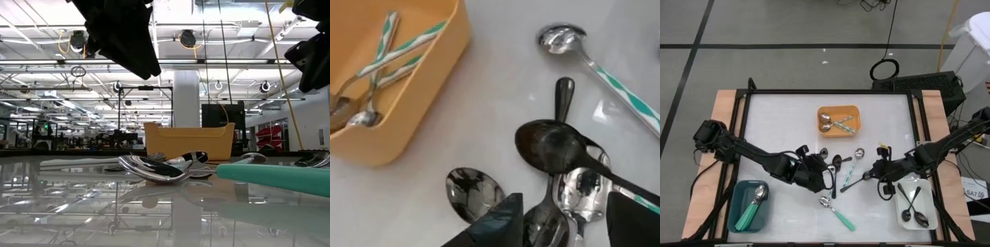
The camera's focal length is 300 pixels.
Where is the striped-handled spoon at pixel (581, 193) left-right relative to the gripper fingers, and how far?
For the fingers to line up with the striped-handled spoon at pixel (581, 193), the hand should shift 3 cm to the right.
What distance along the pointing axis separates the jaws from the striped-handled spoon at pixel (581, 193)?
The axial distance from the jaws to the striped-handled spoon at pixel (581, 193) is 11 cm.
